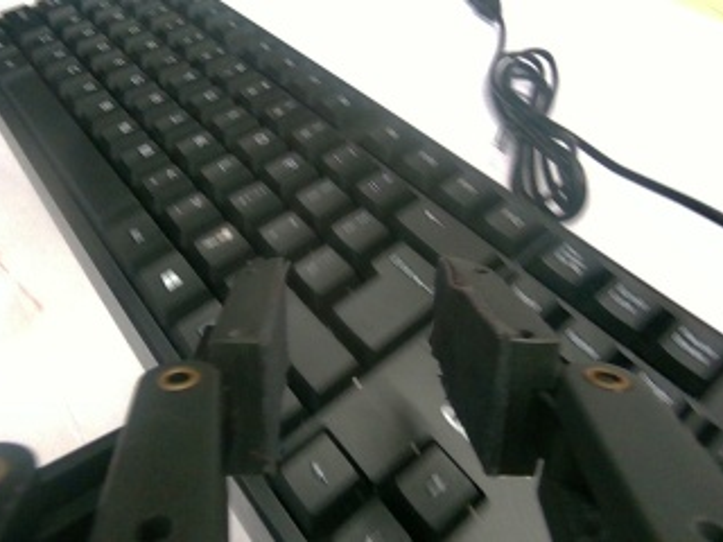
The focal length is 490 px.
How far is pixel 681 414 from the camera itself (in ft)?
0.428

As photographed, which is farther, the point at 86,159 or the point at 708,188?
the point at 708,188

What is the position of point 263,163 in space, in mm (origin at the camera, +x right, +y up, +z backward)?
(-37, 40, -179)

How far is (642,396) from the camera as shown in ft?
0.224

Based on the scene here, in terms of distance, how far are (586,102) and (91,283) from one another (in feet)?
0.785

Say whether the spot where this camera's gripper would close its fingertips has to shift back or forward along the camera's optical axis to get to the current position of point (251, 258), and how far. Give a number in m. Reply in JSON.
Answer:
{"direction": "forward", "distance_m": 0.042}

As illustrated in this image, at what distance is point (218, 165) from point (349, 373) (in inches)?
3.65

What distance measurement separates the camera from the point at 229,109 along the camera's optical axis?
19.7cm

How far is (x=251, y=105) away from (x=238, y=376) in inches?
6.11

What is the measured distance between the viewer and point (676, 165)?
22.5cm

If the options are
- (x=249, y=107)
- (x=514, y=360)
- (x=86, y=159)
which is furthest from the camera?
(x=249, y=107)

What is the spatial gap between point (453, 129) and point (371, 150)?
0.198 feet

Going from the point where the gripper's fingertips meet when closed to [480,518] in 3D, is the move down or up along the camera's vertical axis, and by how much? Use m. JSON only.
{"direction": "down", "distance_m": 0.050}

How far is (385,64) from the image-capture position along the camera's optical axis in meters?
0.263

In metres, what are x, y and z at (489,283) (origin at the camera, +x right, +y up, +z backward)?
(0.023, -0.002, -0.091)

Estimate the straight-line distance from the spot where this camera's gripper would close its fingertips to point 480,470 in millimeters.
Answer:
52

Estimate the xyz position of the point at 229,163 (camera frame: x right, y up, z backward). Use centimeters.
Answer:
(-4.8, 3.9, -17.6)

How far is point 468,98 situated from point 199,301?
173mm

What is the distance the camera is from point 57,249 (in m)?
0.174

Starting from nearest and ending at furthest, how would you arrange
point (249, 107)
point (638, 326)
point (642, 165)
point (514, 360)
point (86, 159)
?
point (514, 360)
point (638, 326)
point (86, 159)
point (249, 107)
point (642, 165)

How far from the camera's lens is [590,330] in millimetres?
141

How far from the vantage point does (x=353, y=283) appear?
150 millimetres

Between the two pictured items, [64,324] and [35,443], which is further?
[64,324]

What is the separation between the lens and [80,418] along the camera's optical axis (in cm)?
13.7

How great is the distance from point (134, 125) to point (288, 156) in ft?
0.221

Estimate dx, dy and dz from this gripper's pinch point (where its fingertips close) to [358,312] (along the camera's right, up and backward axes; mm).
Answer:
(0, -6, -28)

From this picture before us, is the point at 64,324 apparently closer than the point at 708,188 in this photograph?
Yes
